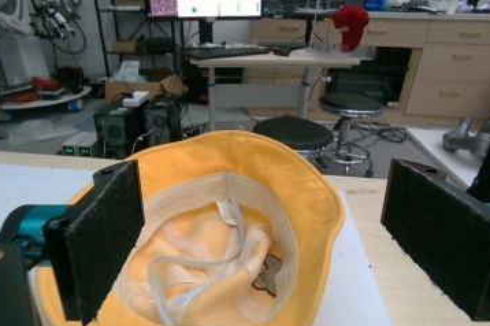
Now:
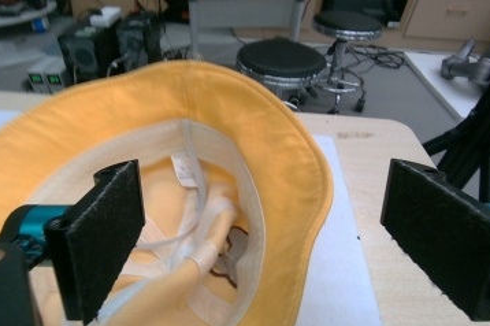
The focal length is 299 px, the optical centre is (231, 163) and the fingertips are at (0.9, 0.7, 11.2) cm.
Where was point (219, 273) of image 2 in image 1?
[260, 287]
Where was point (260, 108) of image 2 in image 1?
[288, 163]
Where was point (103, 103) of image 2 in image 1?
[169, 159]
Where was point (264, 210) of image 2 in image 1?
[295, 232]
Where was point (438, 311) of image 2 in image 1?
out of view
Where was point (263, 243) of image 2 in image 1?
[296, 255]
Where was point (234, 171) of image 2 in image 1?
[268, 211]
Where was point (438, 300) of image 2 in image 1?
[443, 320]
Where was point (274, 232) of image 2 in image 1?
[303, 246]
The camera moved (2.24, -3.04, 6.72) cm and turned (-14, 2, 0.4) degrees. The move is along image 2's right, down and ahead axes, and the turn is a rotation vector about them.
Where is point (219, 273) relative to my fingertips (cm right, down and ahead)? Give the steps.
Same point in image 1: (260, 287)
Lens distortion: small
Corrected for the turn = (260, 287) rotated by (14, -2, -0.4) degrees = (248, 207)
Shift in y = 207 - 273 = -66 px
Pixels from centre = 207 - 163 = 44 px
Depth = (focal length × move down - pixels from centre × move ahead) / shift = (299 × (-3.04) - 44 × 6.72) / (-66) = (-908.96 - 295.68) / (-66) = -1204.64 / (-66) = 18.3 cm
Right of the camera = (x - centre x) × depth / focal length = (219 - 231) × 18.3 / 299 = -0.7 cm
Down from the camera = (y - centre y) × depth / focal length = (273 - 163) × 18.3 / 299 = 6.7 cm
From the fingertips = (right, down, depth) - fingertips = (-0.7, 6.7, 18.3) - (0.9, 0.7, 11.2) = (-1.6, 6.0, 7.1) cm
Would closing now pinch that exact spot? no
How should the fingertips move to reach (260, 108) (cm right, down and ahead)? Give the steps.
Same point in image 1: (288, 163)
Lens distortion: small
Corrected for the turn = (288, 163) rotated by (14, -2, -0.4) degrees = (279, 88)
Shift in y = 88 - 108 = -20 px
Pixels from centre = 88 - 163 = -75 px
Depth = (focal length × move down - pixels from centre × move ahead) / shift = (299 × (-3.04) - (-75) × 6.72) / (-20) = (-908.96 - (-504)) / (-20) = -404.96 / (-20) = 20.2 cm
Right of the camera = (x - centre x) × depth / focal length = (260 - 231) × 20.2 / 299 = 2.0 cm
Down from the camera = (y - centre y) × depth / focal length = (108 - 163) × 20.2 / 299 = -3.7 cm
From the fingertips = (right, down, depth) - fingertips = (2.0, -3.7, 20.2) - (0.9, 0.7, 11.2) = (1.1, -4.4, 9.0) cm
Would closing now pinch that exact spot? no
